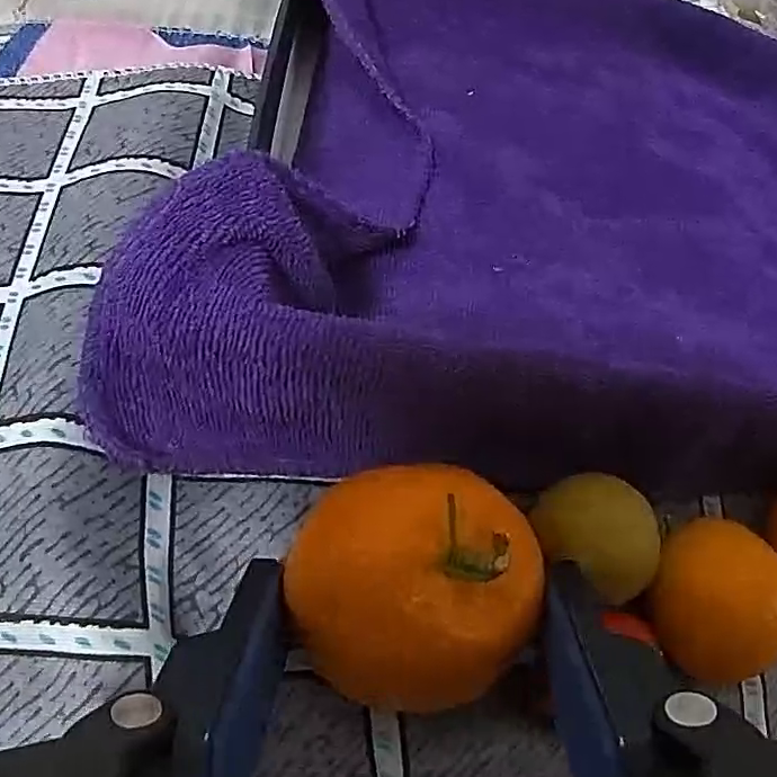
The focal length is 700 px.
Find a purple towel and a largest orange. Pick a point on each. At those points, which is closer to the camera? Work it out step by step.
Purple towel: at (575, 222), depth: about 19.3 cm
Largest orange: at (412, 568), depth: about 9.7 cm
Compare the depths: 9.7 < 19.3
Closer: largest orange
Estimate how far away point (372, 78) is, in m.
0.188
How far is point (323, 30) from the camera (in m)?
0.189
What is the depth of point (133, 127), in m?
0.171
